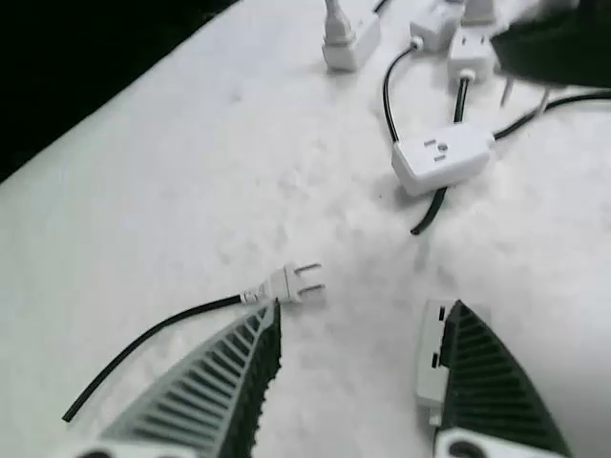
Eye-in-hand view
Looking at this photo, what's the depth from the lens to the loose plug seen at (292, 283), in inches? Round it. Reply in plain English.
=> The camera is separated from the loose plug seen at (292, 283) by 10 inches.
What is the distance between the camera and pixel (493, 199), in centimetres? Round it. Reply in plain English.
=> The estimated depth of pixel (493, 199) from the camera is 24 centimetres.
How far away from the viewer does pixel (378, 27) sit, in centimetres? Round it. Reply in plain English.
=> The distance between the lens and pixel (378, 27) is 32 centimetres.
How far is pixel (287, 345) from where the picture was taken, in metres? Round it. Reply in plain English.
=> The camera is separated from pixel (287, 345) by 0.24 metres.
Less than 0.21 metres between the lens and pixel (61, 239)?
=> no
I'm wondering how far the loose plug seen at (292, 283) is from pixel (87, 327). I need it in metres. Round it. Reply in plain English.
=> The segment joining pixel (87, 327) and the loose plug seen at (292, 283) has a length of 0.14 metres.
